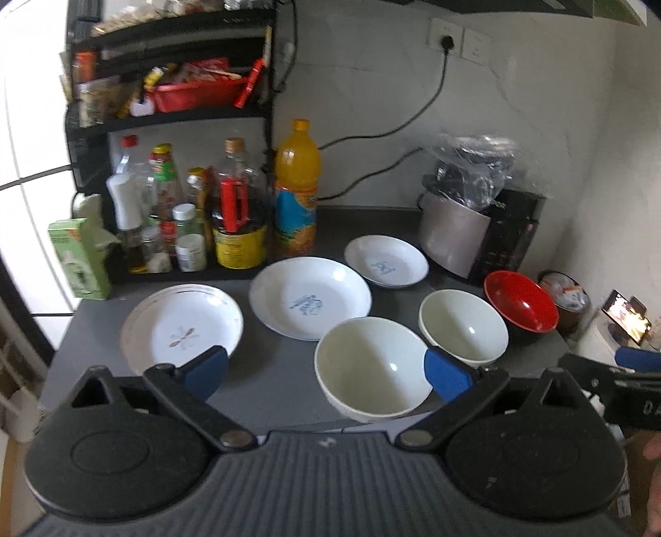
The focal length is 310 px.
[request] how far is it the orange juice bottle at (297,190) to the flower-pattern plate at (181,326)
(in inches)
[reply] Approx. 12.2in
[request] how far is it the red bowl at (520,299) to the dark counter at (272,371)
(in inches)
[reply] Approx. 19.9in
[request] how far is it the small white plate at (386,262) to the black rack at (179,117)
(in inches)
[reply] Approx. 19.8in
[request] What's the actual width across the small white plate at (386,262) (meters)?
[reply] Approx. 0.183m
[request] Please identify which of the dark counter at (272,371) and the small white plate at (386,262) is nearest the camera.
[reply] The dark counter
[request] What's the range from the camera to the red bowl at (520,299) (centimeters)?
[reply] Approx. 54.7cm
